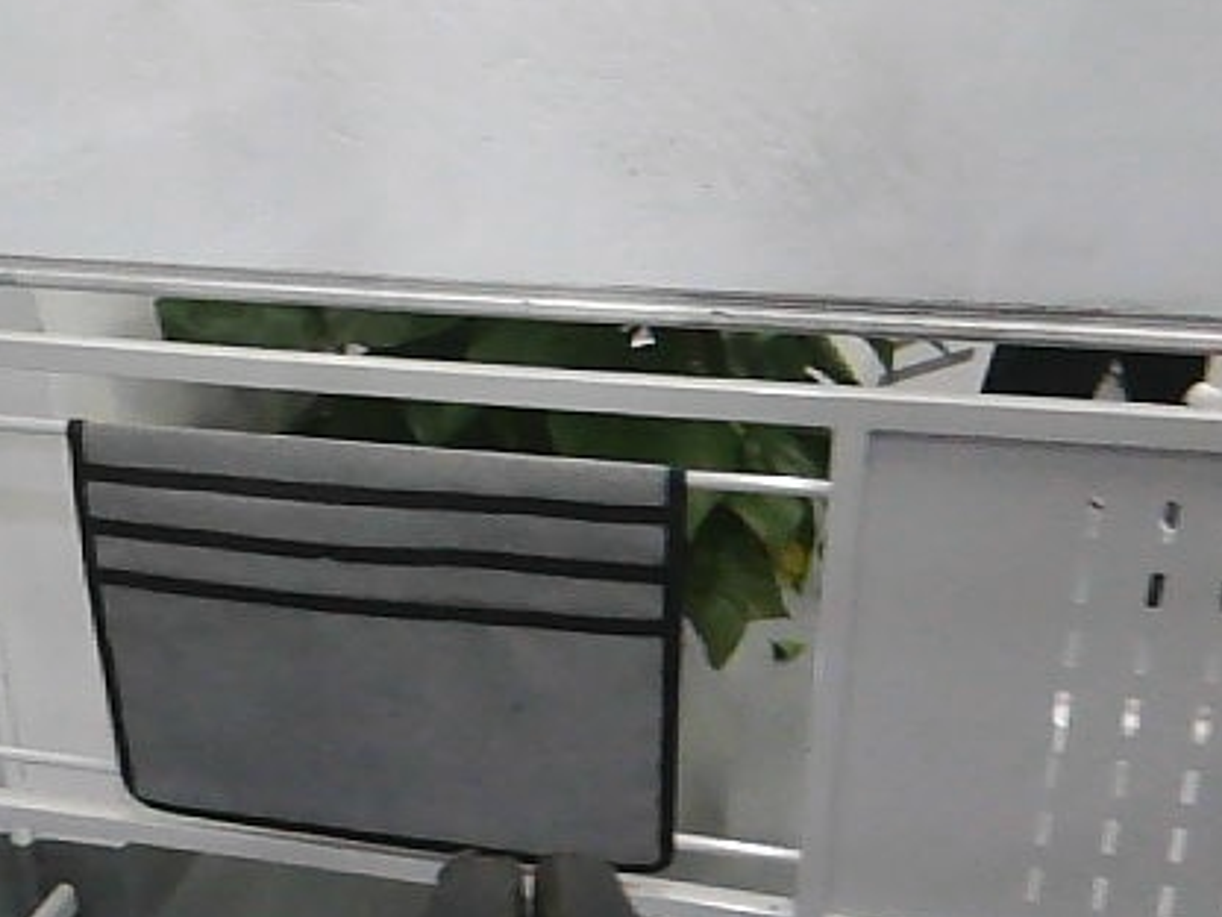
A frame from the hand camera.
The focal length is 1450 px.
<question>Looking at the picture, what's the actual width of the grey fabric pocket? A rough figure will do.</question>
<answer>36 cm</answer>
<question>what is distance of the grey fabric pocket to the camera
A rough figure will do.</question>
<answer>90 cm</answer>
<question>What depth does the camera see the wheeled whiteboard stand located at (1132, 633) at? A rough figure will do.</question>
<answer>84 cm</answer>
